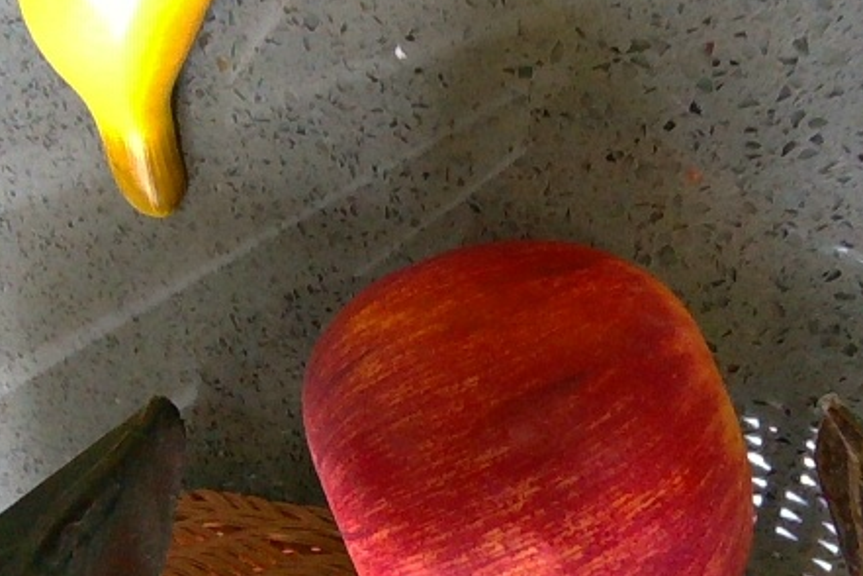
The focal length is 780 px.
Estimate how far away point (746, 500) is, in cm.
11.5
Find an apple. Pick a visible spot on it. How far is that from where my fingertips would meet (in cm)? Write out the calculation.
Where the fingertips would meet: pixel (490, 427), depth ~ 10.2 cm
Apple: pixel (525, 437), depth ~ 10.3 cm
Ahead = object depth - fingertip depth = 10.3 - 10.2 = 0.1 cm
Right of the fingertips ~ 0.5 cm
Down from the fingertips ~ 0.2 cm
Distance = sqrt(ahead**2 + right**2 + down**2) = sqrt(0.1**2 + 0.5**2 + 0.2**2) = 0.5 cm
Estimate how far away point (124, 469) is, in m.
0.083
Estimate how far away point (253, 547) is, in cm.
18.7
